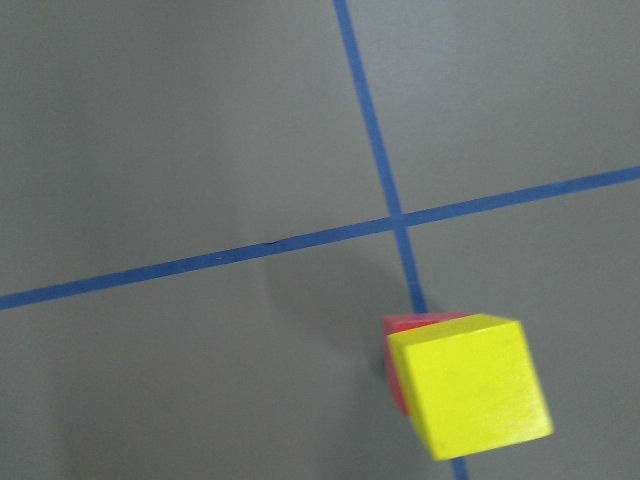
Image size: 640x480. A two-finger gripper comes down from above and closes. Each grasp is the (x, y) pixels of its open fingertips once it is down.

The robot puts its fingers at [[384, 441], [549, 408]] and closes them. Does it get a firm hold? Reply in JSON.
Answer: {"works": true}

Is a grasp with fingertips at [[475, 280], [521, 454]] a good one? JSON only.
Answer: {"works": true}

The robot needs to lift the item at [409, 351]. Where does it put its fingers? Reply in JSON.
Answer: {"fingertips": [[471, 282], [481, 465]]}

